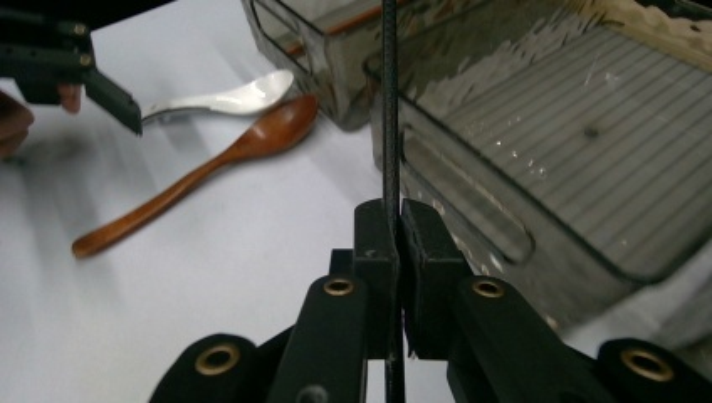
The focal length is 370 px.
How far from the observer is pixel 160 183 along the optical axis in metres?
0.255

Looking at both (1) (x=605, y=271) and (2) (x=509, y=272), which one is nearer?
(1) (x=605, y=271)

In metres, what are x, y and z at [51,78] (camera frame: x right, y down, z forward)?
(-0.176, -0.072, 0.210)

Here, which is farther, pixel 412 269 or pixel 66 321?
pixel 66 321

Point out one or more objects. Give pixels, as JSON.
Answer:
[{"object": "black chopstick", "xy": [388, 101]}]

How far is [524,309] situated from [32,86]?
0.916 feet

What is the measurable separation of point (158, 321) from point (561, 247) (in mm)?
201

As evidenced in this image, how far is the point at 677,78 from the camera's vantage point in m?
0.262

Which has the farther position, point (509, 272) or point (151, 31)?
point (151, 31)

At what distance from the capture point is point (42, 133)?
299mm

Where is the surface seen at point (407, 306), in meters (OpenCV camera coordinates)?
(0.012, 0.024, 0.085)

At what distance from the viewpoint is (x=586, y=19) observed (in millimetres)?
292

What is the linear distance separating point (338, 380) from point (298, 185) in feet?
0.655

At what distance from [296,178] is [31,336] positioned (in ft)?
0.570

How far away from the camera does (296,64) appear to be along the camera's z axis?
26.4cm

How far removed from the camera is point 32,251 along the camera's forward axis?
9.22 inches

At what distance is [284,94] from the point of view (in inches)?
10.48

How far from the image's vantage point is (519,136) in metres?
0.246
